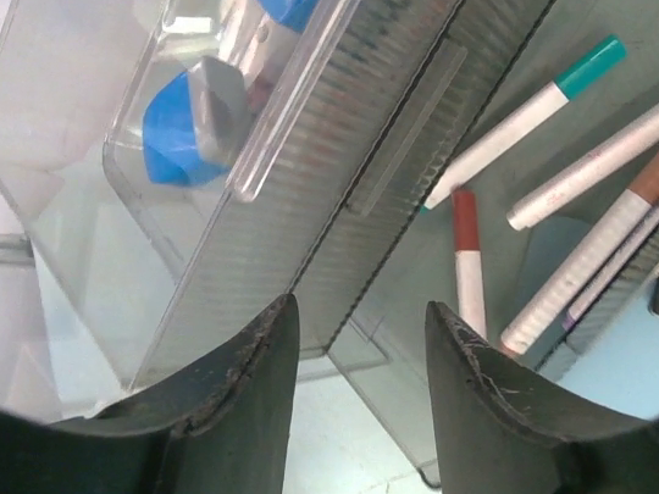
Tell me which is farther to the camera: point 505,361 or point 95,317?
point 95,317

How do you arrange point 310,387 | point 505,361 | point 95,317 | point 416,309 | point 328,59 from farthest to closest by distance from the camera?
point 310,387 → point 416,309 → point 95,317 → point 328,59 → point 505,361

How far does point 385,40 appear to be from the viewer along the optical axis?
0.15 meters

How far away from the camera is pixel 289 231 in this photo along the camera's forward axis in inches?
7.14

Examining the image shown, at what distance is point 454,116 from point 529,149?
6.7 centimetres

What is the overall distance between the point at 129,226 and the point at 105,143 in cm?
6.1

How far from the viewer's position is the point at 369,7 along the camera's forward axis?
0.463ft

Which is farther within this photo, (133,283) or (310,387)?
(310,387)

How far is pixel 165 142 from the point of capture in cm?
22.9

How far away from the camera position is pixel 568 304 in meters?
0.22

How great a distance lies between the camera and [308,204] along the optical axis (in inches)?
7.01

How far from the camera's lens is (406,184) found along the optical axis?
0.21m

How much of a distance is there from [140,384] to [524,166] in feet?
0.64

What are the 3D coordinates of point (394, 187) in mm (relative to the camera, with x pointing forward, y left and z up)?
(207, -26, 24)

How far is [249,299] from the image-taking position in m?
0.19

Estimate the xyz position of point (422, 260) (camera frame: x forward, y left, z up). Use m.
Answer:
(0.287, -0.052, -0.007)

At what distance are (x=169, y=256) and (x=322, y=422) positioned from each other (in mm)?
143

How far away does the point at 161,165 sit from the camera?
0.764 feet

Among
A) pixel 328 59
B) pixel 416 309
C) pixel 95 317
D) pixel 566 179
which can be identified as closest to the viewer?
pixel 328 59

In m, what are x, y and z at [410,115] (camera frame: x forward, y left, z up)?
(0.184, -0.029, 0.047)

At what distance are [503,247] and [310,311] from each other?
0.10m

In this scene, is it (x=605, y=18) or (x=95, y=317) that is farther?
(x=605, y=18)

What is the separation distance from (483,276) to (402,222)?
0.06 meters
